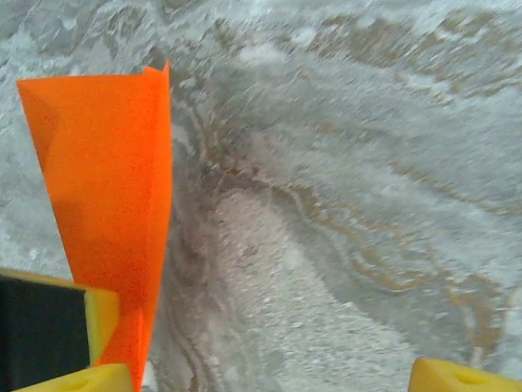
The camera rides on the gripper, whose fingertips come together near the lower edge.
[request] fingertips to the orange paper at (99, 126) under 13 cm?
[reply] nope
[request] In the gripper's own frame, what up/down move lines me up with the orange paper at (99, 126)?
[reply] 3.0 cm up
